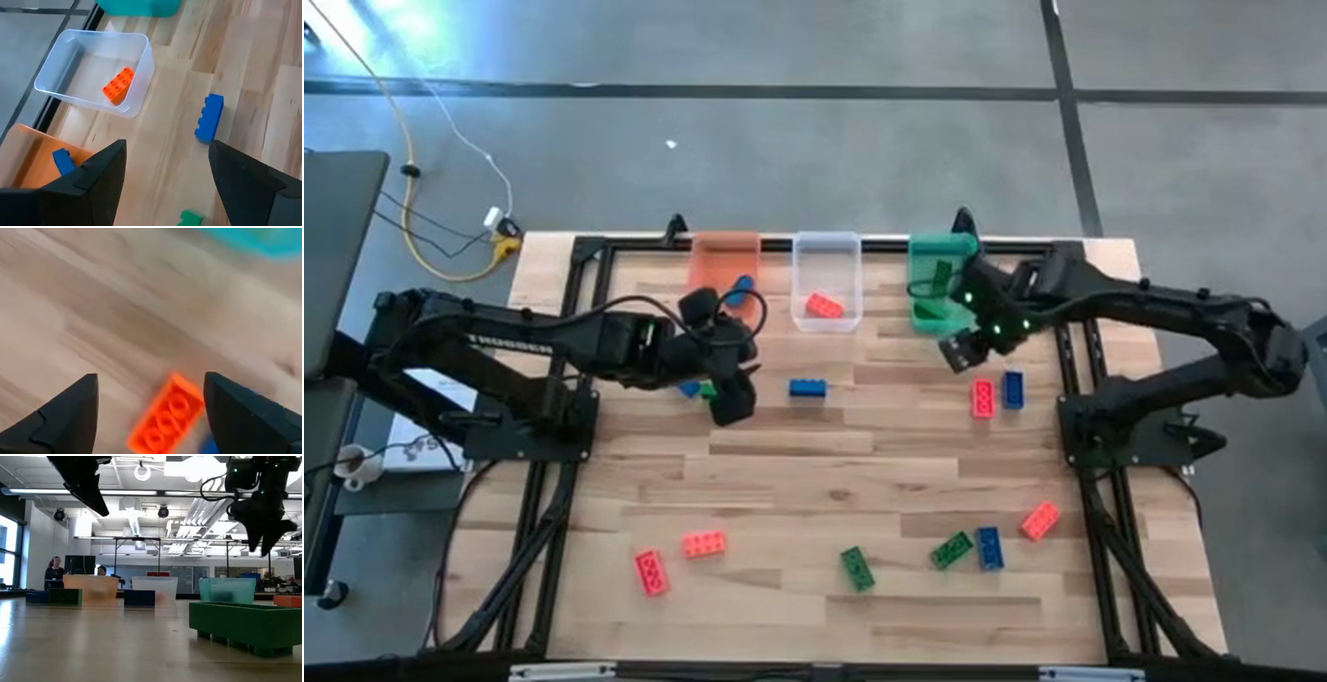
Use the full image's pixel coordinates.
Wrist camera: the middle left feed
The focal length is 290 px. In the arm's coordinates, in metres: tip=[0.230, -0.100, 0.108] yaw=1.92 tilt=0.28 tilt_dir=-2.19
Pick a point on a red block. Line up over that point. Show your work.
Red block: pixel (166, 419)
Spot straight below the gripper: (166, 338)
Gap right in the image ≈ 0.001 m
Gap up in the image ≈ -0.058 m
Image right, in the arm's axes = (cos(yaw), sin(yaw)) = (cos(1.92), sin(1.92)) = (-0.342, 0.940)
Image up, in the arm's axes = (-sin(yaw), cos(yaw)) = (-0.940, -0.342)
Move = gap right × image right + gap up × image up = 0.001 × (-0.342, 0.940) + (-0.058) × (-0.940, -0.342) = (0.054, 0.021) m
Goal = tip + move = (0.230, -0.100) + (0.054, 0.021) = (0.284, -0.079) m
Length of the move = √(0.054² + 0.021²) = 0.058 m
Lined up to begin with (within 0.02 m)? 0.058 ≥ 0.02, so no
